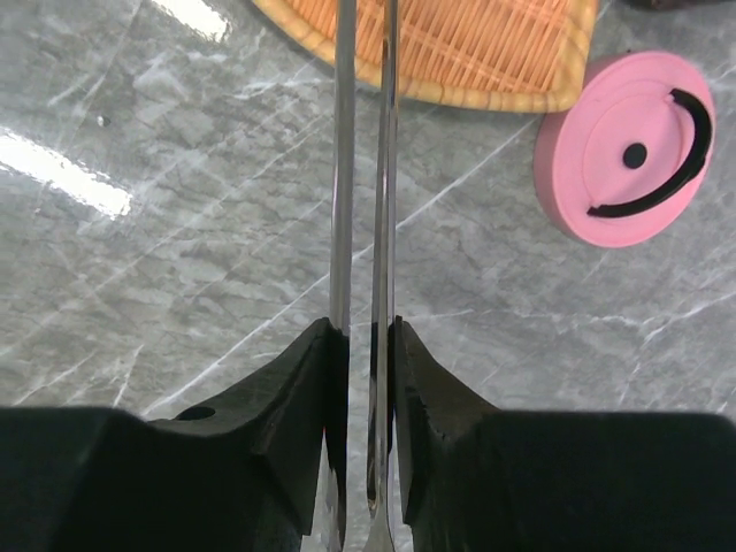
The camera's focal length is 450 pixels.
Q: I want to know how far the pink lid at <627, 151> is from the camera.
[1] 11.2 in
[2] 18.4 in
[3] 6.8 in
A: [1]
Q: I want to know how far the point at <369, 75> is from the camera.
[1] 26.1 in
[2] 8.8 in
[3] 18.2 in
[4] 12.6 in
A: [2]
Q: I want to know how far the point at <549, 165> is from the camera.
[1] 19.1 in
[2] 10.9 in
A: [2]
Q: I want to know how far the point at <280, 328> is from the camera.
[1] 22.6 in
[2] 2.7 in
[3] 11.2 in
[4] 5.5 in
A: [3]
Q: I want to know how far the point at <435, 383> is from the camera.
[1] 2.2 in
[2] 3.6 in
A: [2]
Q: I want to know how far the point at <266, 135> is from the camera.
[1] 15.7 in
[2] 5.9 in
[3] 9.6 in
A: [3]
